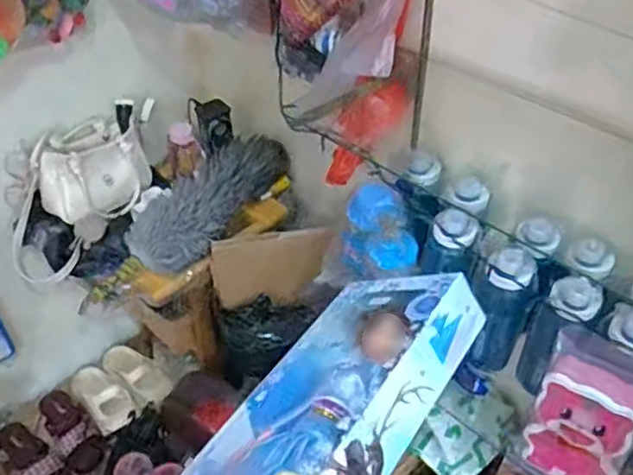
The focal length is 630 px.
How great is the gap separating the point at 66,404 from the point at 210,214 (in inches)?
29.26

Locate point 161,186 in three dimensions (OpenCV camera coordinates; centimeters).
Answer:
(-32.4, -10.5, 130.2)

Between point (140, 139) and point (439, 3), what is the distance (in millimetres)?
712

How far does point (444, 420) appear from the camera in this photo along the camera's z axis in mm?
1120

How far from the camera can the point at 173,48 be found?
1.308 m

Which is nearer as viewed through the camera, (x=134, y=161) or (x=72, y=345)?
(x=134, y=161)

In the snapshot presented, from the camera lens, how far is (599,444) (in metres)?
0.778

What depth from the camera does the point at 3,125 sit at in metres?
1.213

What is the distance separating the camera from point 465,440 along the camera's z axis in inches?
44.51

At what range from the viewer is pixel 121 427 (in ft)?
4.865

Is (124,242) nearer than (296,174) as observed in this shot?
Yes

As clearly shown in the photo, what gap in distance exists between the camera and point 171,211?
1.221 metres

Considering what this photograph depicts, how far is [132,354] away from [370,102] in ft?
3.530

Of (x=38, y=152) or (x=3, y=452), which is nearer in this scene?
(x=38, y=152)

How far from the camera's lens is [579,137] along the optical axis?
0.927 meters

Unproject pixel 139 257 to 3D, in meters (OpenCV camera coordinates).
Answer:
(-0.337, 0.039, 1.190)

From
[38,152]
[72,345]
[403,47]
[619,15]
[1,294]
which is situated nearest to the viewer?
[619,15]

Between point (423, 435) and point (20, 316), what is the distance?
37.28 inches

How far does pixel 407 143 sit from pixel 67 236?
0.689 m

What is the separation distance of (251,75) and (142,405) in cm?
81.7

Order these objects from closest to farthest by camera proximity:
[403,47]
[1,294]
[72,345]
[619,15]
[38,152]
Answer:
[619,15] < [403,47] < [38,152] < [1,294] < [72,345]

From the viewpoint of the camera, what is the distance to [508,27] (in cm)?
91.6

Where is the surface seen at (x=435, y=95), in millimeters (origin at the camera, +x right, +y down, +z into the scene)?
(192, -229, 1008)
